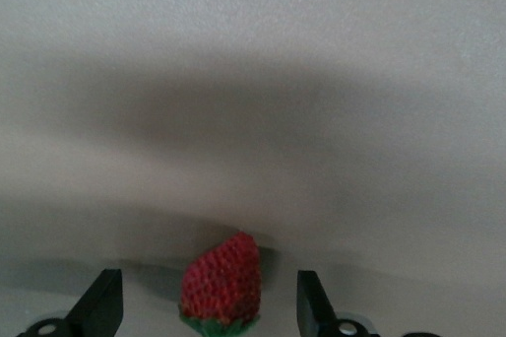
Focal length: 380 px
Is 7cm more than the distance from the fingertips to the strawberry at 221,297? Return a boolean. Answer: True
